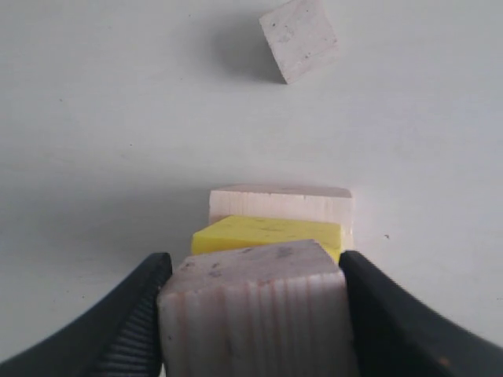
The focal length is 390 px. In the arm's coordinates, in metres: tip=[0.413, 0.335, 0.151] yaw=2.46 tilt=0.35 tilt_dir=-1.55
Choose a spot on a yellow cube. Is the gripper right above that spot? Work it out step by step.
Yellow cube: pixel (236, 232)
Spot straight below the gripper: (255, 281)
Gap right in the image ≈ -0.018 m
Gap up in the image ≈ 0.003 m
Image right, in the arm's axes = (cos(yaw), sin(yaw)) = (cos(2.46), sin(2.46)) = (-0.777, 0.630)
Image up, in the arm's axes = (-sin(yaw), cos(yaw)) = (-0.630, -0.777)
Move = gap right * image right + gap up * image up = -0.018 * (-0.777, 0.630) + 0.003 * (-0.630, -0.777) = (0.012, -0.014) m
Target = tip + move = (0.413, 0.335) + (0.012, -0.014) = (0.425, 0.321) m
Length of the move = sqrt(0.012^2 + (-0.014)^2) = 0.018 m
Lined up (within 0.02 m)? 0.018 < 0.02, so yes
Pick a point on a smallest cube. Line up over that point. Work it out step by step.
Smallest cube: pixel (297, 29)
Spot straight below the gripper: (255, 281)
Gap right in the image ≈ -0.003 m
Gap up in the image ≈ 0.113 m
Image right, in the arm's axes = (cos(yaw), sin(yaw)) = (cos(2.46), sin(2.46)) = (-0.777, 0.630)
Image up, in the arm's axes = (-sin(yaw), cos(yaw)) = (-0.630, -0.777)
Move = gap right * image right + gap up * image up = -0.003 * (-0.777, 0.630) + 0.113 * (-0.630, -0.777) = (-0.069, -0.090) m
Target = tip + move = (0.413, 0.335) + (-0.069, -0.090) = (0.344, 0.245) m
Length of the move = sqrt((-0.069)^2 + (-0.090)^2) = 0.113 m
Lined up to begin with (within 0.02 m)? 0.113 >= 0.02, so no
